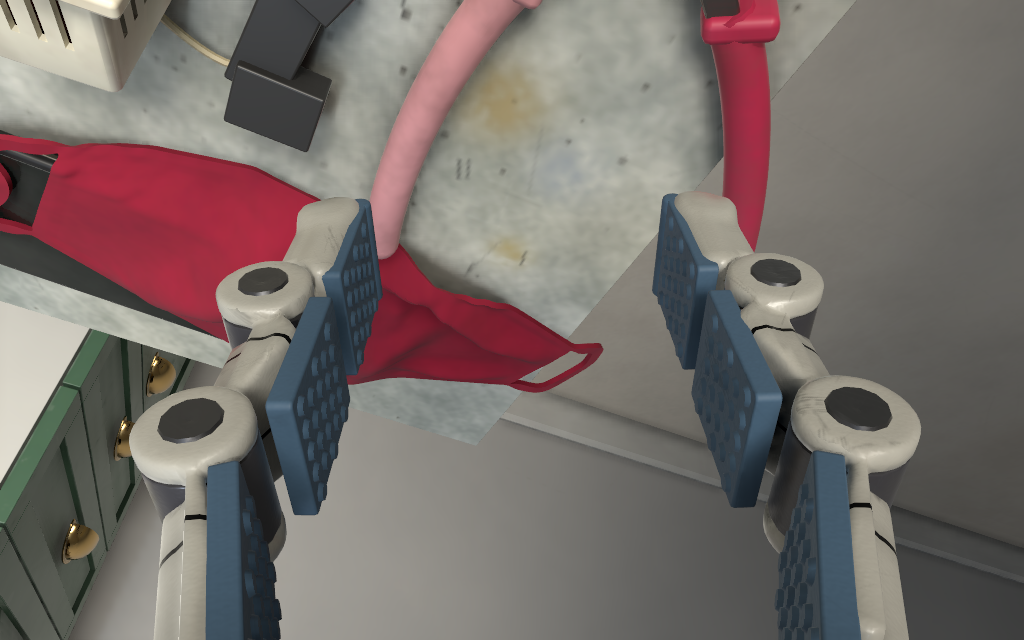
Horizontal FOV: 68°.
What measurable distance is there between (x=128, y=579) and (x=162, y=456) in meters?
1.38

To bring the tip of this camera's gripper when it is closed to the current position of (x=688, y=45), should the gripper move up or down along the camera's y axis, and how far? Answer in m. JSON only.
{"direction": "up", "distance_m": 0.065}

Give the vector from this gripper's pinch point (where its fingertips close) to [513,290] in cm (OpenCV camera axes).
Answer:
(-0.1, -0.5, 14.7)

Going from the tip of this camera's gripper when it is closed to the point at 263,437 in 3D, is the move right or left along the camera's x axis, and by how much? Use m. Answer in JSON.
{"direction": "left", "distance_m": 0.037}

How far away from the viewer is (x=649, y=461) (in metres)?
1.77

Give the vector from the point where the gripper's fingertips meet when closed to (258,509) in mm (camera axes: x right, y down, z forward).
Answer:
(-34, 30, -41)

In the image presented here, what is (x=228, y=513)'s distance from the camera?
3.29 inches

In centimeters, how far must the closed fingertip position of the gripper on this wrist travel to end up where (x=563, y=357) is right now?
150.6

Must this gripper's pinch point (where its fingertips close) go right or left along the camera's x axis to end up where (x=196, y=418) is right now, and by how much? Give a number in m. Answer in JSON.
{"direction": "left", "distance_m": 0.040}

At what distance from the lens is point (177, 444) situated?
9.1 cm

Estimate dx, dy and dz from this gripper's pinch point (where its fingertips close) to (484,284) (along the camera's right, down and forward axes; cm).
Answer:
(-1.2, -0.8, 14.7)

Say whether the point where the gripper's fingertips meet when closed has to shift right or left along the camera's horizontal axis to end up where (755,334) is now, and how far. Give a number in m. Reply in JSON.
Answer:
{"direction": "right", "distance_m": 0.034}

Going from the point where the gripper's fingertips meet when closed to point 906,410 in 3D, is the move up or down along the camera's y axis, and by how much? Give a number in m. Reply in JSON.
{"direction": "down", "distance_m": 0.017}

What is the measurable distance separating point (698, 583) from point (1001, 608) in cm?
91.4

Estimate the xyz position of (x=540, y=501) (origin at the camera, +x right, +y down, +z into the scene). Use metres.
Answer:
(0.061, 0.387, 1.622)

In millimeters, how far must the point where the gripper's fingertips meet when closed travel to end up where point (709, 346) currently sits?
38

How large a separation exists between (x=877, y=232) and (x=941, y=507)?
1.08 meters

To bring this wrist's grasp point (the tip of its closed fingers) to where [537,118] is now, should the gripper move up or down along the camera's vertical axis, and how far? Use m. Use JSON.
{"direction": "up", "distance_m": 0.053}

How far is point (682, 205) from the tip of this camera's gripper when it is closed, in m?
0.03

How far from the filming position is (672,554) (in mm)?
1674
